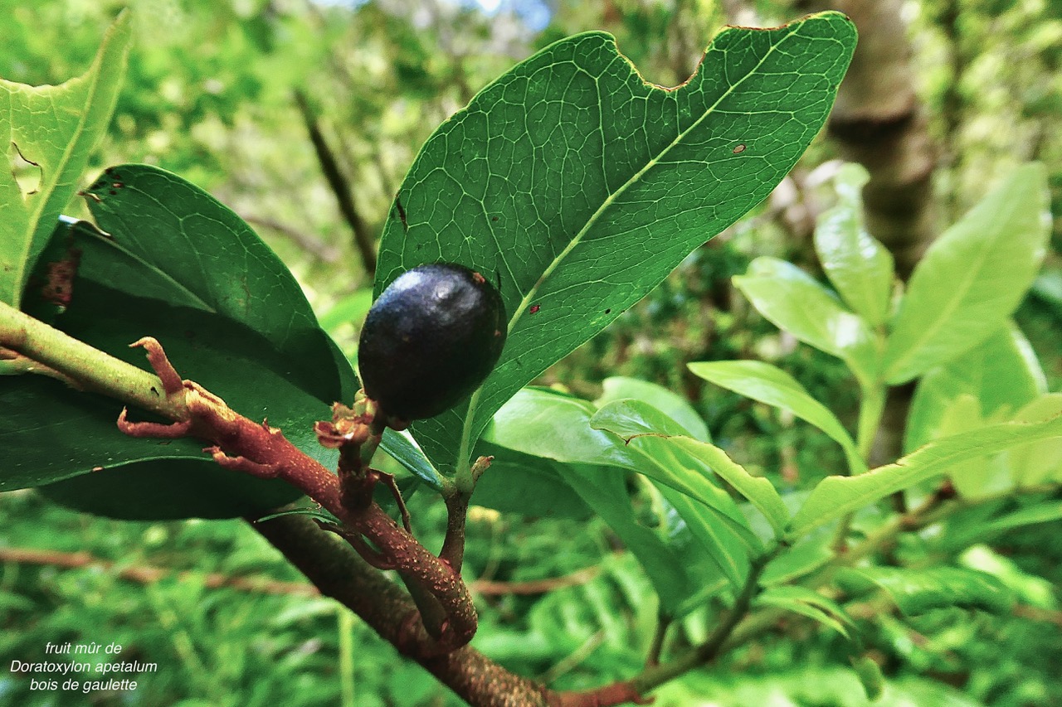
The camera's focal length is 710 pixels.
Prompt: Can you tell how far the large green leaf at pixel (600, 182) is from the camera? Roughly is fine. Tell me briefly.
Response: Approximately 8 centimeters.

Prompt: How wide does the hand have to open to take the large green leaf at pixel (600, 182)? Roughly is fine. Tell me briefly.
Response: 3 centimeters, roughly.

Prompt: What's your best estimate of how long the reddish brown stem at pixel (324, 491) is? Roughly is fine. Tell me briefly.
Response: Somewhere around 4 centimeters.

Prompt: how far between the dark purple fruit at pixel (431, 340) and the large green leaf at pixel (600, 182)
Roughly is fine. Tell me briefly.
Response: Just about 3 centimeters.

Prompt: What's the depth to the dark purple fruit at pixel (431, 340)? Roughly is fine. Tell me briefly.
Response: Approximately 7 centimeters.

